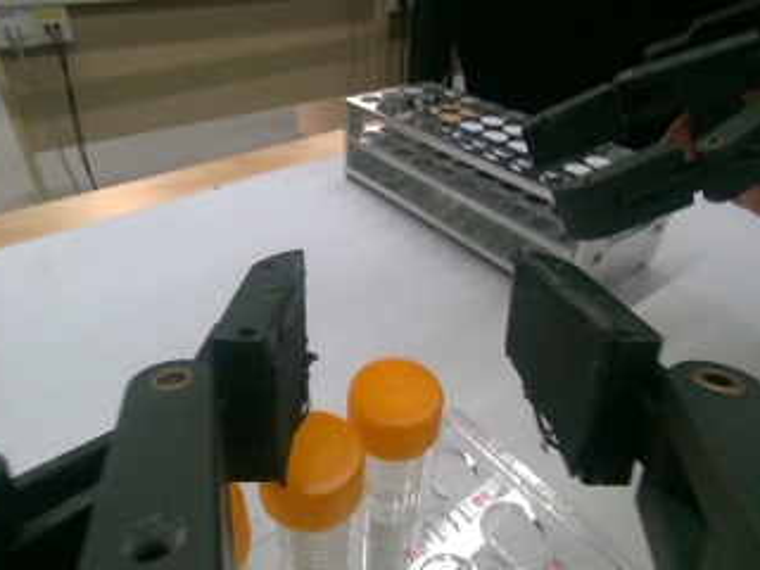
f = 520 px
the depth move for the orange cap at (395, 393) to reach the perforated metal rack at (435, 143), relative to the camera, is farther
Along the image's vertical axis, the perforated metal rack at (435, 143) is displaced from the orange cap at (395, 393) in this direction: up.
